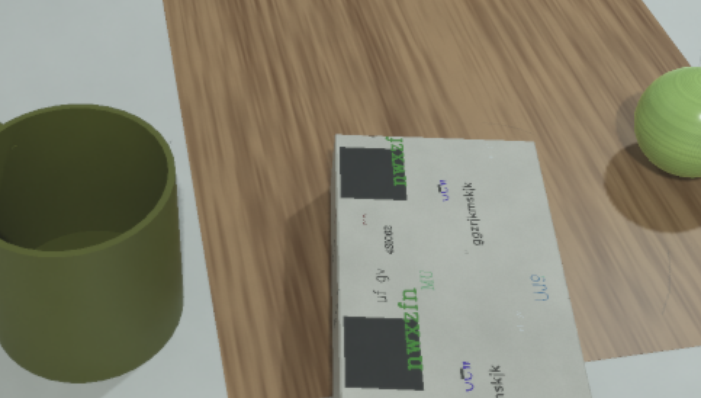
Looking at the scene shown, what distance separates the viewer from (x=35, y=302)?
1.293 ft

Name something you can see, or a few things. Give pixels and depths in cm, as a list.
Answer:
- mug [74, 204]: 47.2 cm
- box [453, 326]: 42.3 cm
- ball [694, 122]: 51.0 cm

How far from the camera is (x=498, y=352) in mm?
416

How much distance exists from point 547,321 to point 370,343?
7.4 cm

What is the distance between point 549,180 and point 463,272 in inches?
4.70

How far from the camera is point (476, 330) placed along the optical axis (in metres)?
0.422

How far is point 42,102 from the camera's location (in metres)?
0.555

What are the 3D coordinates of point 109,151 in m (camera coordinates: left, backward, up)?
(0.108, -0.449, 0.021)

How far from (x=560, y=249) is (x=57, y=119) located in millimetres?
249

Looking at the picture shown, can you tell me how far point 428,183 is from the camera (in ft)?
1.569

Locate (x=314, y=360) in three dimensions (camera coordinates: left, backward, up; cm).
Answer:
(1.6, -45.1, -7.1)

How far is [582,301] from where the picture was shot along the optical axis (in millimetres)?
487

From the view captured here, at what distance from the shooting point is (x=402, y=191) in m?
0.474

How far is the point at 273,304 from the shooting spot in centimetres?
47.1
